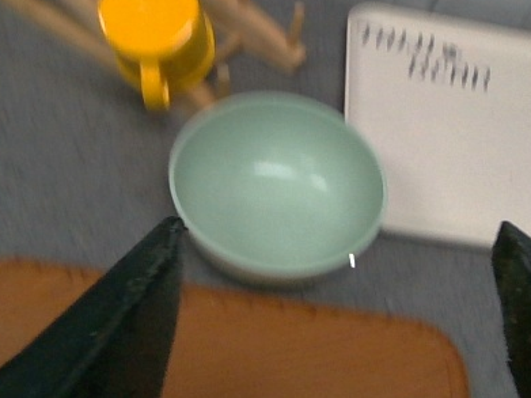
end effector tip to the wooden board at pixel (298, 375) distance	22.9 cm
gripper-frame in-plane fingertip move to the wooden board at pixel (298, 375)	left by 0.2 cm, down by 19.7 cm
